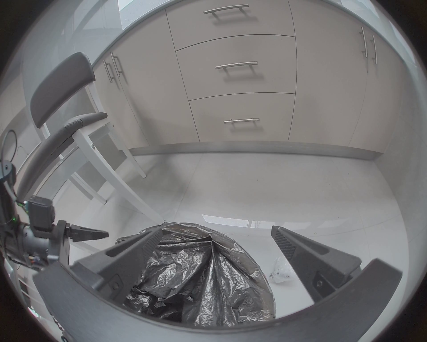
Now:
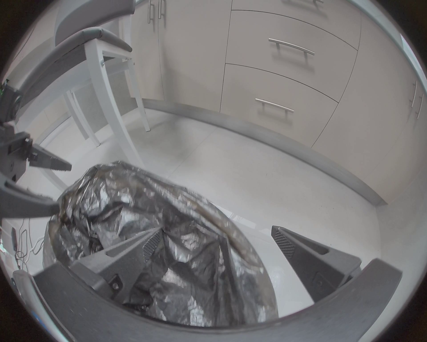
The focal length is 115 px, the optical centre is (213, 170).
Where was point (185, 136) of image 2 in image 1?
[178, 171]
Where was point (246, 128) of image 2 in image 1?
[227, 146]
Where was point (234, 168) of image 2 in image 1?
[228, 185]
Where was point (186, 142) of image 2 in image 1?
[181, 177]
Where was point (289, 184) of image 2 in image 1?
[280, 181]
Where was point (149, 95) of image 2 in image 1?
[134, 144]
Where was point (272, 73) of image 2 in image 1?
[230, 94]
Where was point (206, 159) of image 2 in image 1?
[202, 186]
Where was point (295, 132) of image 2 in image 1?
[269, 134]
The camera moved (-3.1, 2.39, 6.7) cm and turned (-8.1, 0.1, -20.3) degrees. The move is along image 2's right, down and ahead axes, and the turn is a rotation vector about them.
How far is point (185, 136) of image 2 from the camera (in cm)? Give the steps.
Match in image 1: (178, 171)
Lens distortion: small
With the camera's turn undone = (178, 171) rotated by (8.1, -0.1, 20.3) degrees = (182, 142)
Disparity in y = 142 - 136 = 6 px, too small to triangulate
Depth ≈ 57.3 cm
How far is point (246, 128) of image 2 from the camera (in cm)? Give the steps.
Match in image 1: (227, 146)
Lens distortion: small
With the camera's turn undone = (227, 146) rotated by (8.1, -0.1, 20.3) degrees = (238, 135)
Disparity in x = 238 - 246 = -8 px, too small to triangulate
Depth ≈ 58.7 cm
